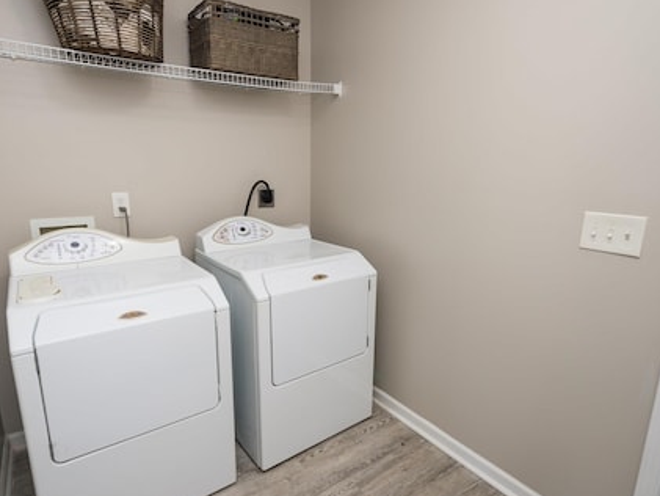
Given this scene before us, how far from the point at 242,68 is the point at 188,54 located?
34 centimetres

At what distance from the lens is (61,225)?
170 cm

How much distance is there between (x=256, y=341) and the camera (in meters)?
1.55

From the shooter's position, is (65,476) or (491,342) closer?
(65,476)

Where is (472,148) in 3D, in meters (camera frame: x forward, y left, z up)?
(1.60, -0.57, 0.40)

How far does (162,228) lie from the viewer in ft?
6.49

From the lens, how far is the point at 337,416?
6.28ft

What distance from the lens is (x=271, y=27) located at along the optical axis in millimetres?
1895

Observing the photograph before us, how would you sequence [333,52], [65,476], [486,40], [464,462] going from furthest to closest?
[333,52], [464,462], [486,40], [65,476]

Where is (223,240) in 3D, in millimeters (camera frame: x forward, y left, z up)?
(1951, 550, 34)

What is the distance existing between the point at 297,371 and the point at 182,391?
0.50 m

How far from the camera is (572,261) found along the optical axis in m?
1.37

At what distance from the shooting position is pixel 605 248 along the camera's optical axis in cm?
128

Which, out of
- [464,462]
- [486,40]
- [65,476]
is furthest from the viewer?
[464,462]

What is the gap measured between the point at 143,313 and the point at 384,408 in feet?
4.82

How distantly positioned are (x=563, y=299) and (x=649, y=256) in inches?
11.4

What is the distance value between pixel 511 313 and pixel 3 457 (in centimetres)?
226

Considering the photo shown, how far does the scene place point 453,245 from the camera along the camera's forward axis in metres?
1.73

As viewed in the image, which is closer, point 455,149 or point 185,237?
point 455,149

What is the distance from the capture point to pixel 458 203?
5.53 ft

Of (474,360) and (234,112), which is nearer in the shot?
(474,360)

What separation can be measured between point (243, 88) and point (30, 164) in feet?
3.58

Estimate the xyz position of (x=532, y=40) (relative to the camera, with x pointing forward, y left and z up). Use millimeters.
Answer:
(1380, -697, 720)
